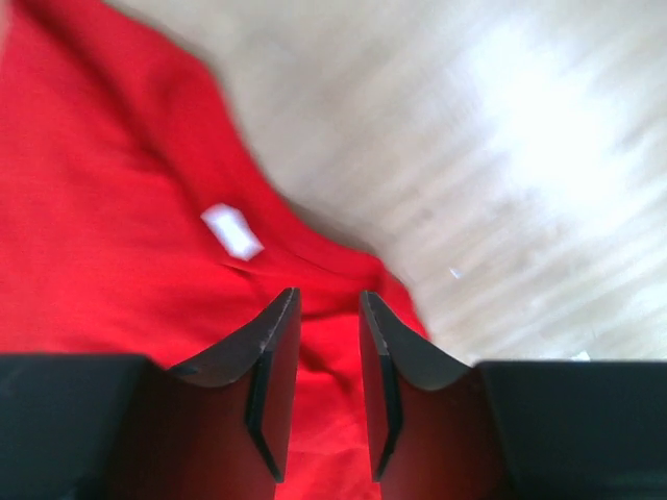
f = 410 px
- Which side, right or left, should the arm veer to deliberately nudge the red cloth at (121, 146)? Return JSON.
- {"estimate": "left"}
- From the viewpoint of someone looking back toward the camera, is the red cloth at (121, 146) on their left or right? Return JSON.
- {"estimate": "right"}
